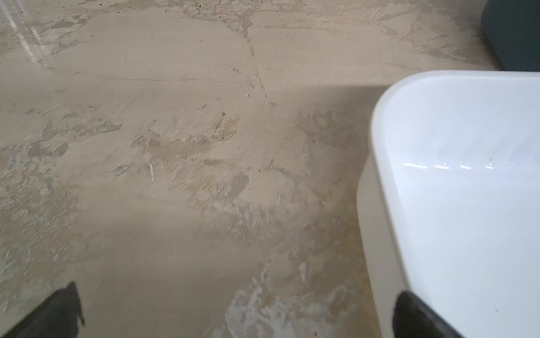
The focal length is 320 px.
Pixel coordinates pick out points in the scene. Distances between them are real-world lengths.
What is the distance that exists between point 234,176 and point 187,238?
0.045m

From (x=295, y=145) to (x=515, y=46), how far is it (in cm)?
18.8

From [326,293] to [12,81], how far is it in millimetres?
267

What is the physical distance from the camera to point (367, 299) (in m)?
0.173

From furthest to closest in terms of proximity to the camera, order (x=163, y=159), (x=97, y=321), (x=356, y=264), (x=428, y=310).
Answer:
1. (x=163, y=159)
2. (x=356, y=264)
3. (x=97, y=321)
4. (x=428, y=310)

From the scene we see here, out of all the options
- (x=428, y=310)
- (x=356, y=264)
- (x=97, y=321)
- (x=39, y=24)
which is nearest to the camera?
(x=428, y=310)

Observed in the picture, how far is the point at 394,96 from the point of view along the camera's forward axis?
0.521 ft

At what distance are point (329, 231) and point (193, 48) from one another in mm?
181

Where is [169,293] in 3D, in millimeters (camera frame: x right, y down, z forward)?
(-52, 58, 166)

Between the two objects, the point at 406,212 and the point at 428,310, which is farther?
the point at 406,212

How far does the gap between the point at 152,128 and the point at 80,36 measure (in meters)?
0.129

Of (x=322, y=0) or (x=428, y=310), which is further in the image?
(x=322, y=0)

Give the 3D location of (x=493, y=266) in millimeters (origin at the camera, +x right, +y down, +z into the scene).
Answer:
(118, 47, 192)

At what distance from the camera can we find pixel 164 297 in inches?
6.51

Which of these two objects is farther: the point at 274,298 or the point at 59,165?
the point at 59,165

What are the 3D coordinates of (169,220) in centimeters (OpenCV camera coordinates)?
(-5.9, 2.7, 18.5)

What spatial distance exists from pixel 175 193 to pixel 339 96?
0.140 meters

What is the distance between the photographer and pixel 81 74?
0.782ft

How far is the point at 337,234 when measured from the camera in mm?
188

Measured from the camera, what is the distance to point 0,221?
0.175 meters

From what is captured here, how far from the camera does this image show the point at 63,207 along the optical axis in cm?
18.3

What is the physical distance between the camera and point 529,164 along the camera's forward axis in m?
0.222

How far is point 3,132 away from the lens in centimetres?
20.4
